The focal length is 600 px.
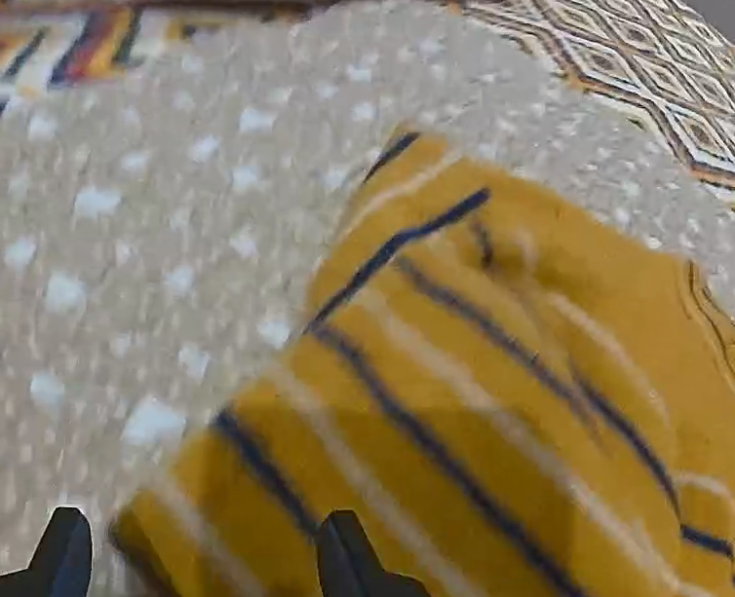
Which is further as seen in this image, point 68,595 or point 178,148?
point 178,148

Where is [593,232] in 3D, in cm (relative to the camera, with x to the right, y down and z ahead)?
(11.8, -3.6, 29.4)

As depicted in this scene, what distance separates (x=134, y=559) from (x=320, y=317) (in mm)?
90

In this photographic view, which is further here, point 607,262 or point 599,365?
point 607,262

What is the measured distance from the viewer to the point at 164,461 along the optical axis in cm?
16.6

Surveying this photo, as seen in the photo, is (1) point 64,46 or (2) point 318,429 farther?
(1) point 64,46

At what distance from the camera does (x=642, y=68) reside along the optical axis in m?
0.617

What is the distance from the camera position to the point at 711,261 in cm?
36.4

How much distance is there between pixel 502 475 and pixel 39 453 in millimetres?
133

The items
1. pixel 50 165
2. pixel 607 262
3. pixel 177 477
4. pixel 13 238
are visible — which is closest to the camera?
pixel 177 477

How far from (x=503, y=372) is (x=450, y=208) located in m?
0.082

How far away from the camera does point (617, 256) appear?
28.9 centimetres

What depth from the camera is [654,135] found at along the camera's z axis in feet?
1.557

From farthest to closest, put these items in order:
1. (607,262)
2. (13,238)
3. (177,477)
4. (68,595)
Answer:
(607,262)
(13,238)
(177,477)
(68,595)

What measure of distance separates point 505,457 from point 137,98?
230 millimetres

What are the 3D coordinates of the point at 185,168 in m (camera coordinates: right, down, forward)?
(-0.075, -0.057, 0.245)

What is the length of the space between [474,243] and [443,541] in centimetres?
11.0

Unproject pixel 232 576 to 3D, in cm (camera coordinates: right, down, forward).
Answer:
(-3.2, 7.0, 13.7)

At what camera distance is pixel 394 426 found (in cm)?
16.0

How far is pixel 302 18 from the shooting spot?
0.391 metres

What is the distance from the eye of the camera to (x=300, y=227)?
0.805 feet

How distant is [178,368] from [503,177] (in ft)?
0.568

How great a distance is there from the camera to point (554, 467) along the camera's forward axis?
16.2 cm
